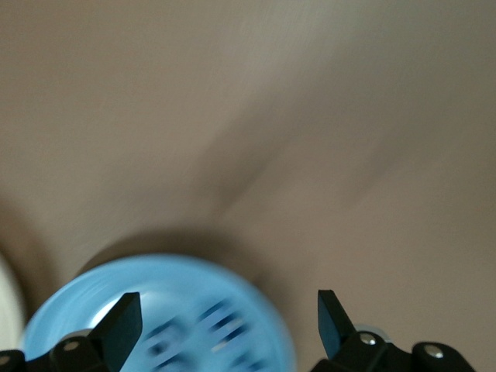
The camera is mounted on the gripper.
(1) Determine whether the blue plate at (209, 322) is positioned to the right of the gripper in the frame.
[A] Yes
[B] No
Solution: [B] No
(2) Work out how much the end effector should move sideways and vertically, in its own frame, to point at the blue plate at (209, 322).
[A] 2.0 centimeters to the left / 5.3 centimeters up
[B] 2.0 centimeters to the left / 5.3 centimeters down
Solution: [B] 2.0 centimeters to the left / 5.3 centimeters down
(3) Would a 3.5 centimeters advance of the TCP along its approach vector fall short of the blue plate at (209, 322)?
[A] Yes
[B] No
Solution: [A] Yes
